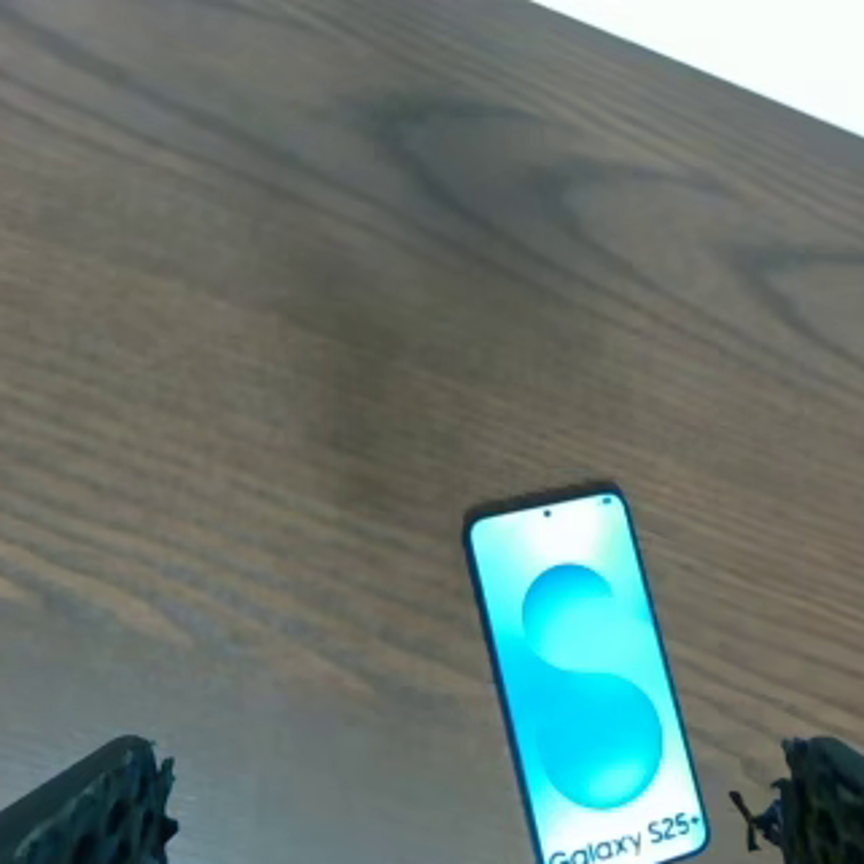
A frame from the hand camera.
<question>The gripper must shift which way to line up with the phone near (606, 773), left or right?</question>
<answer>Right.</answer>
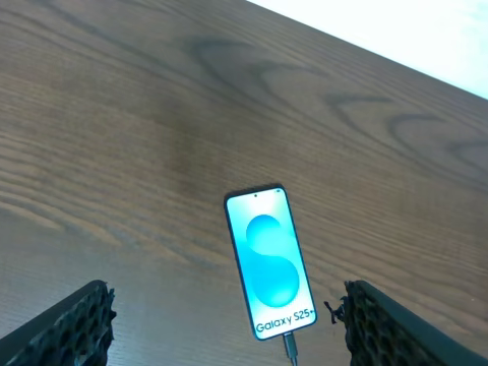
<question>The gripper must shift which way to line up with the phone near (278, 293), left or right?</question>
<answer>Right.</answer>
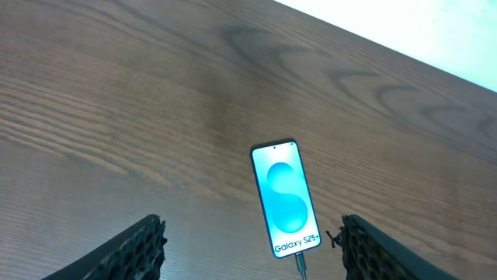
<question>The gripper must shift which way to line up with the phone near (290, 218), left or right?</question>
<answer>Right.</answer>
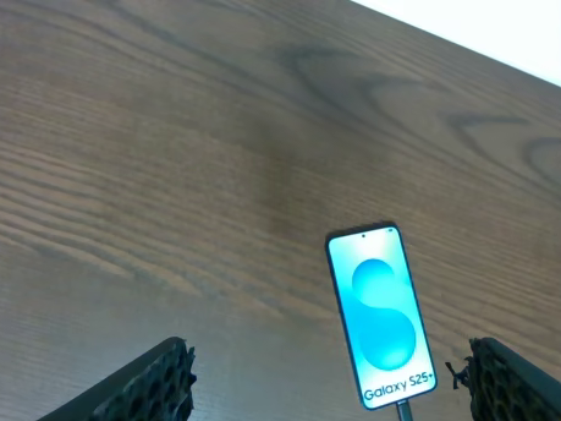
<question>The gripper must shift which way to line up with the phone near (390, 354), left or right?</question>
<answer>Right.</answer>
